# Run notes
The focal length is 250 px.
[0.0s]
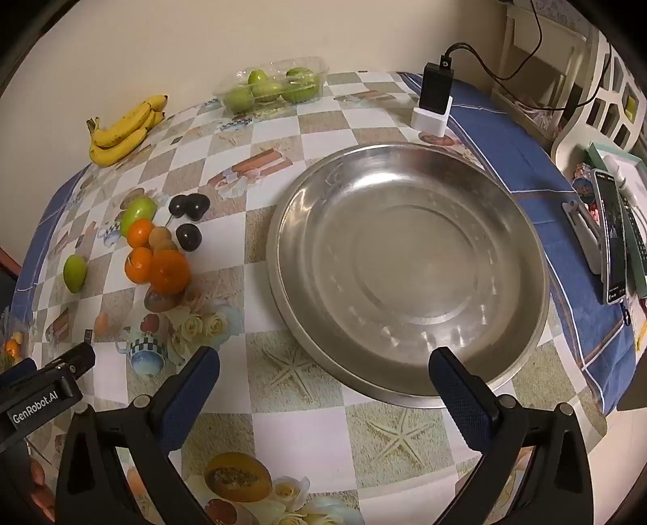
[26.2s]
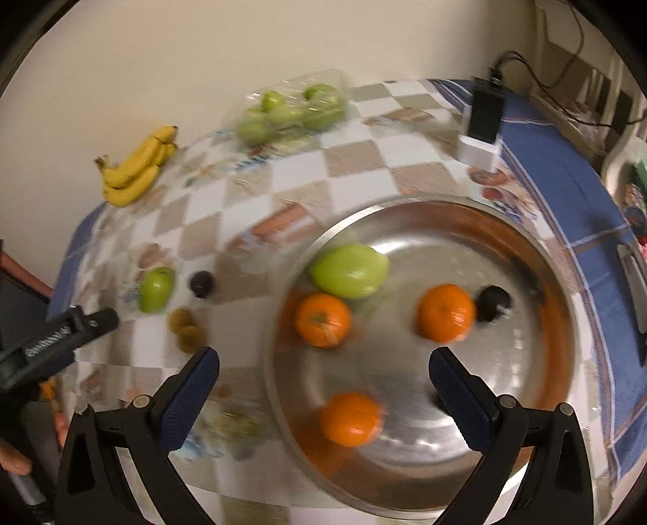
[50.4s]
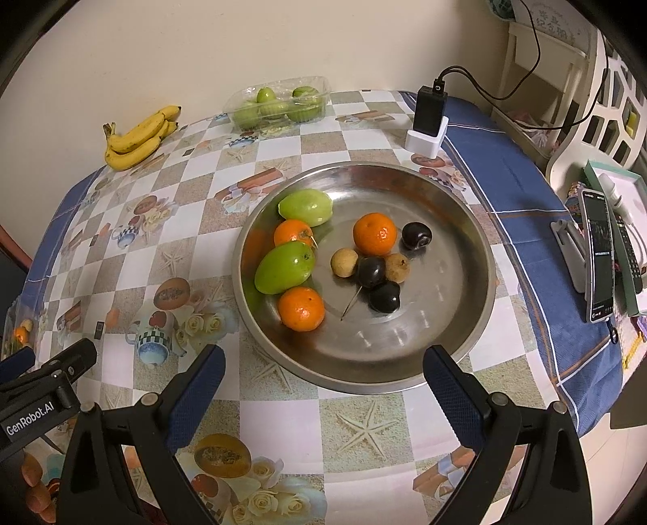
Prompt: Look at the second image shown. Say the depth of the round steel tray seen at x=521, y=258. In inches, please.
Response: Approximately 5.9 inches.

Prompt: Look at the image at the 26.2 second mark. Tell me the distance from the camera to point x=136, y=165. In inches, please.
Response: Its depth is about 13.5 inches.

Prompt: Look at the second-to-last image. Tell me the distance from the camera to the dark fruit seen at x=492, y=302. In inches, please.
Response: I'd say 5.6 inches.

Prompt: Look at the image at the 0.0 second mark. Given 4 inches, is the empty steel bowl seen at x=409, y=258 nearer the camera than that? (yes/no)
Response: no

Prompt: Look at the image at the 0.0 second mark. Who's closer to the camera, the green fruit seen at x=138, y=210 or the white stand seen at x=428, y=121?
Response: Should be the green fruit.

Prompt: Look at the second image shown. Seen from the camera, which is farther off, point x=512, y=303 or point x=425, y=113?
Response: Point x=425, y=113 is deeper.

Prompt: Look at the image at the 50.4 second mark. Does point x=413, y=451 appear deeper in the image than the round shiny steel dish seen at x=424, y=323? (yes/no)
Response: no

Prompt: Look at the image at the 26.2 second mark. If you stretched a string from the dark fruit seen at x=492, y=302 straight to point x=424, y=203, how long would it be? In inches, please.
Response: It's about 3.6 inches.

